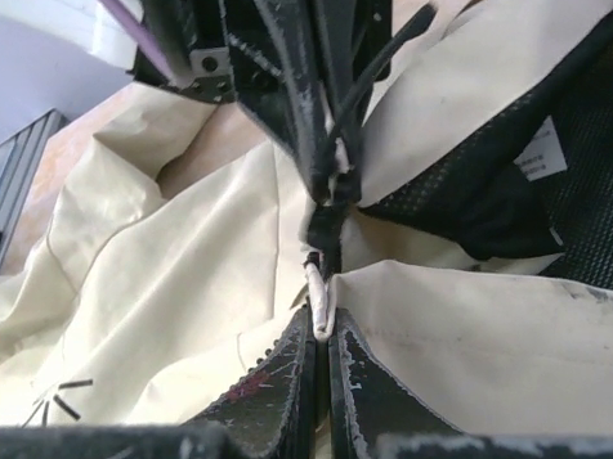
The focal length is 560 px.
* **excess range of pixel (22, 360) relative to pixel (460, 210):** 0.232m
* **estimated depth of pixel (113, 387):** 0.321m
* **camera proximity pixel (348, 46) vs pixel (95, 125):** Pixel (348, 46)
* **distance to pixel (28, 381) minus distance to pixel (341, 18):** 0.236m
